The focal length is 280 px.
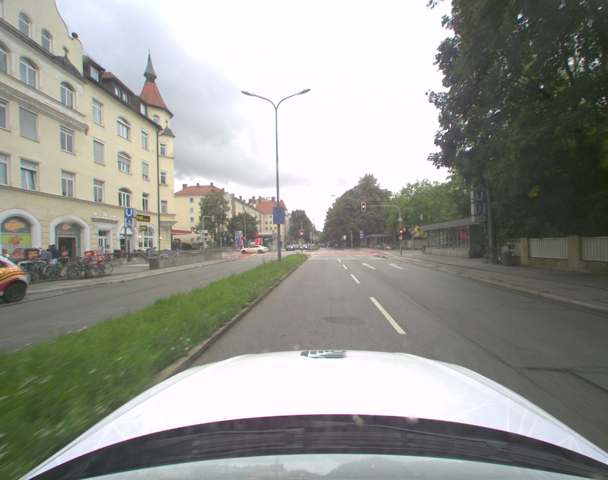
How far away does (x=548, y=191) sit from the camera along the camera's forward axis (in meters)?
11.8

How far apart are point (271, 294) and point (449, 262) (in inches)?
588

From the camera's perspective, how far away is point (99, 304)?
8.18 meters

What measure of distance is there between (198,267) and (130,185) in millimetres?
14774

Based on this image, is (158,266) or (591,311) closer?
(591,311)

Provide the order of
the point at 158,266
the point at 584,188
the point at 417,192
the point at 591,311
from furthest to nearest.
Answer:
1. the point at 417,192
2. the point at 158,266
3. the point at 584,188
4. the point at 591,311

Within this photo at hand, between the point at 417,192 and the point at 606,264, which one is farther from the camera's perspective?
the point at 417,192

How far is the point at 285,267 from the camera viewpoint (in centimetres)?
1380

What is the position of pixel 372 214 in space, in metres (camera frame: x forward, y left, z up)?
(69.44, -17.29, 6.24)

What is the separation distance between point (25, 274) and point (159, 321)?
8668 mm

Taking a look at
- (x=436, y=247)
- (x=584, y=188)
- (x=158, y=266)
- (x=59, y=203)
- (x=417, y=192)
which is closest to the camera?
(x=584, y=188)

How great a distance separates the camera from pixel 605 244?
9778mm

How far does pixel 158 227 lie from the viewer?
114 ft

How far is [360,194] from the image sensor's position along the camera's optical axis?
2871 inches

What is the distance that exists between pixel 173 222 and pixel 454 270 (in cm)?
3212

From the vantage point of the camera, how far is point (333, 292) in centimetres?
864

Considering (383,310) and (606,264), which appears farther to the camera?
(606,264)

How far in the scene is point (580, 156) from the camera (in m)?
10.7

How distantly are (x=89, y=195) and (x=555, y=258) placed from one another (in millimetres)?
32387

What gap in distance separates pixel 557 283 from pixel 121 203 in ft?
110

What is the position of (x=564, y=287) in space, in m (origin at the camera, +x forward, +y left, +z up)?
(8.21, -8.04, -1.44)

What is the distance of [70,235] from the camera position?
23.5 metres

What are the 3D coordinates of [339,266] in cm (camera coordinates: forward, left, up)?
(1791, -235, -171)
